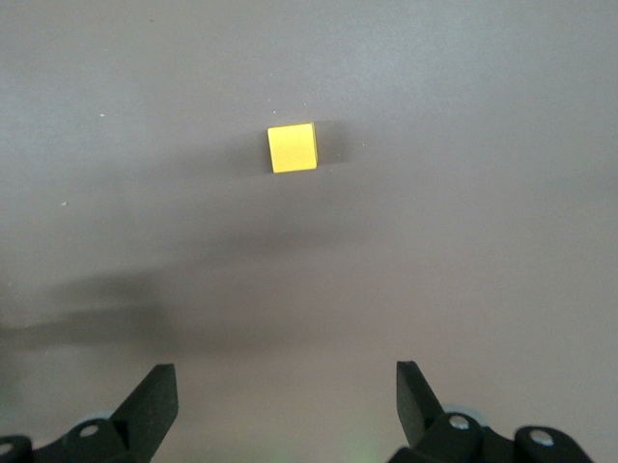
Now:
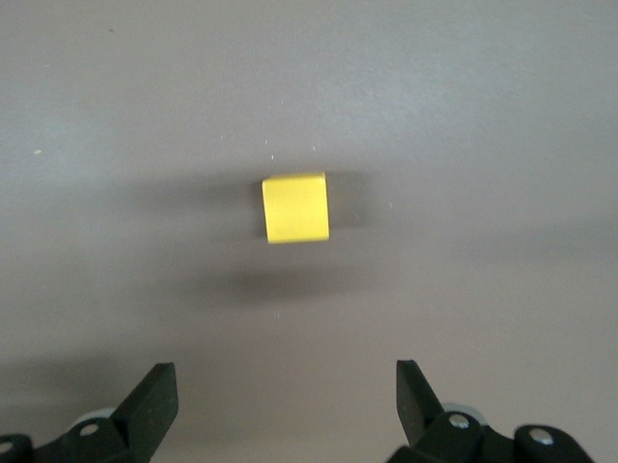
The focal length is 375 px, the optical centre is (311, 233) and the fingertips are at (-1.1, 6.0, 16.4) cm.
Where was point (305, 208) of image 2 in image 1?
[298, 147]
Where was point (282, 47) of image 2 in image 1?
[278, 27]
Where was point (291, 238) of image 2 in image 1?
[289, 169]
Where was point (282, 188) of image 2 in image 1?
[280, 133]
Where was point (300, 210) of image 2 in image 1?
[295, 148]
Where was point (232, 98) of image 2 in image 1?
[242, 68]
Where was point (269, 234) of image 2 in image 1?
[274, 167]
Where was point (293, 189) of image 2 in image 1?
[288, 133]
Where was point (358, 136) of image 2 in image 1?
[337, 93]
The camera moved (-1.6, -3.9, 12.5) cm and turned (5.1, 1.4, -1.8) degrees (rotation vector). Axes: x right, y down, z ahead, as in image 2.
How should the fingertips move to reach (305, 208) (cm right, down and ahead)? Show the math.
Same point in image 1: (298, 147)
Lens distortion: small
Without the rotation = (298, 147) rotated by (-5.1, -1.4, 1.8) degrees = (291, 181)
Shift in y = 181 − 208 = -27 px
Pixels from centre = 181 − 233 = -52 px
Depth = (focal length × move down − pixels from centre × move ahead) ÷ shift = (375 × (-3.9) − (-52) × 12.5) ÷ (-27) = (-1462.5 − (-650)) ÷ (-27) = -812.5 ÷ (-27) = 30.1 cm
Right of the camera = (x − centre x) × depth ÷ focal length = (305 − 311) × 30.1 ÷ 375 = -0.5 cm
Down from the camera = (y − centre y) × depth ÷ focal length = (208 − 233) × 30.1 ÷ 375 = -2.0 cm
Offset = (right, down, depth) − fingertips = (-0.5, -2.0, 30.1) − (-1.1, 6.0, 16.4) = (0.6, -8.0, 13.7) cm
Is that point where the fingertips would close? no
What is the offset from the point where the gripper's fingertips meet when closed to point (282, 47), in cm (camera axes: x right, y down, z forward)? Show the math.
Same point in image 1: (278, 27)
Lens distortion: small
Without the rotation = (278, 27) rotated by (-5.1, -1.4, 1.8) degrees = (276, 67)
Shift in y = 67 − 47 = 20 px
Pixels from centre = 67 − 233 = -166 px
Depth = (focal length × move down − pixels from centre × move ahead) ÷ shift = (375 × (-3.9) − (-166) × 12.5) ÷ 20 = (-1462.5 − (-2075)) ÷ 20 = 612.5 ÷ 20 = 30.6 cm
Right of the camera = (x − centre x) × depth ÷ focal length = (282 − 311) × 30.6 ÷ 375 = -2.4 cm
Down from the camera = (y − centre y) × depth ÷ focal length = (47 − 233) × 30.6 ÷ 375 = -15.2 cm
Offset = (right, down, depth) − fingertips = (-2.4, -15.2, 30.6) − (-1.1, 6.0, 16.4) = (-1.3, -21.2, 14.2) cm
Is that point where the fingertips would close? no
